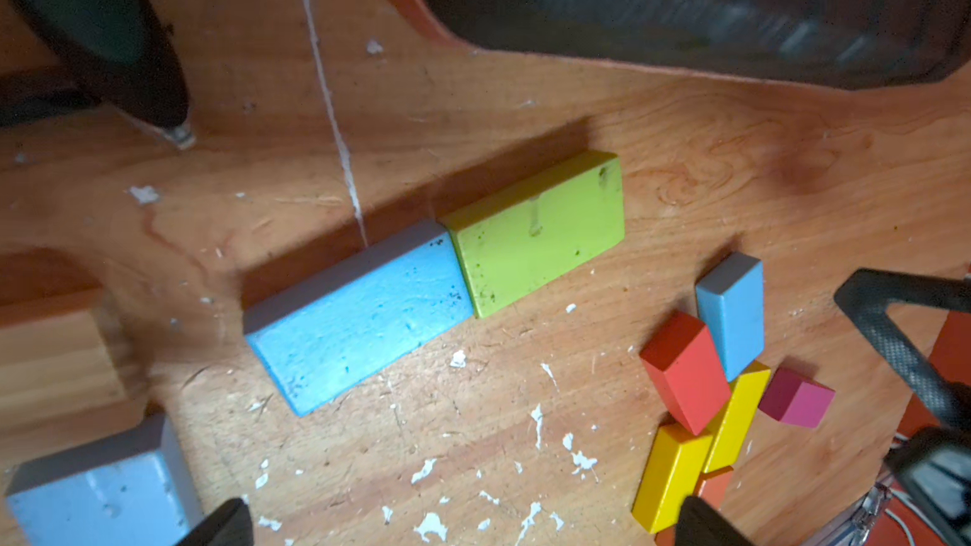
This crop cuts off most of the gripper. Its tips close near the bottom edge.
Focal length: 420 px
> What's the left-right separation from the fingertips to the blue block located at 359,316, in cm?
Left 2.8 centimeters.
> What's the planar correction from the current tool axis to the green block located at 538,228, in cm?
Right 2.4 centimeters; up 4.2 centimeters.
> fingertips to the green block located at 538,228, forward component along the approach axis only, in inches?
Approximately 2.4 inches.
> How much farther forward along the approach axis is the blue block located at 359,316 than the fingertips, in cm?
Approximately 3.5 centimeters.
